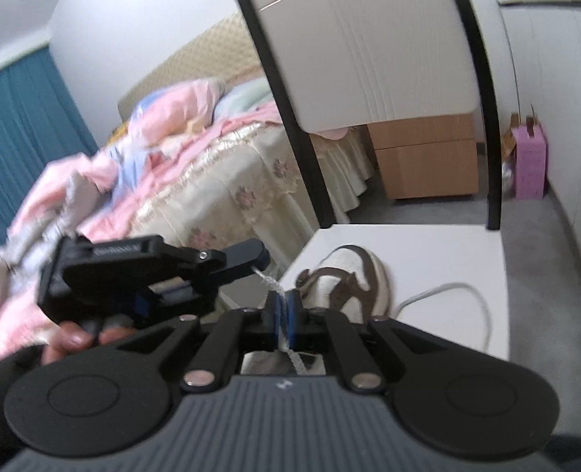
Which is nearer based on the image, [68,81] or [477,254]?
[477,254]

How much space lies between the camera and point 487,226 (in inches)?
14.59

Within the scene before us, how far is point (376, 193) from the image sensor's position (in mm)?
1272

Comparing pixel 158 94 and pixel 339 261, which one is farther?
pixel 158 94

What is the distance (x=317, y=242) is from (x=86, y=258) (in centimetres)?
41.2

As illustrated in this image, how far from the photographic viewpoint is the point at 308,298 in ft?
1.05

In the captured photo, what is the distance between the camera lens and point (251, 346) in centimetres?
9.0

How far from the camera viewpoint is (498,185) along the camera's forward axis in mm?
325

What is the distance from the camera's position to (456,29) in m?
0.24

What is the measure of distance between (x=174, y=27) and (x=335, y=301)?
1.88m

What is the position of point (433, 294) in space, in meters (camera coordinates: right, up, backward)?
(0.187, -0.077, -0.330)

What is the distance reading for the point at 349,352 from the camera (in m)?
0.07

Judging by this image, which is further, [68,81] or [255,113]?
[68,81]

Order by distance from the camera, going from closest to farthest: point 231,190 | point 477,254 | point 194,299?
point 194,299
point 477,254
point 231,190

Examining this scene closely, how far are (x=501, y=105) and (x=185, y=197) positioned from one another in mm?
1407

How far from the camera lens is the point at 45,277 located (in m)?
0.17

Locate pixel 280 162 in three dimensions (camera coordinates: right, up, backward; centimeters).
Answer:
(-2.6, 19.2, -71.9)

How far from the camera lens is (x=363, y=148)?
3.823 feet

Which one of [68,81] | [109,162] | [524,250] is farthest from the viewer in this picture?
[68,81]

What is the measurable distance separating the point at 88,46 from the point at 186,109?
189.3 cm

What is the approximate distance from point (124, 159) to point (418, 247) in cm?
100.4

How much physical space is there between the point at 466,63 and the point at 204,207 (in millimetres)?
507

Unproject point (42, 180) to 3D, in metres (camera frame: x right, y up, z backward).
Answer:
(-0.835, 0.184, -0.667)
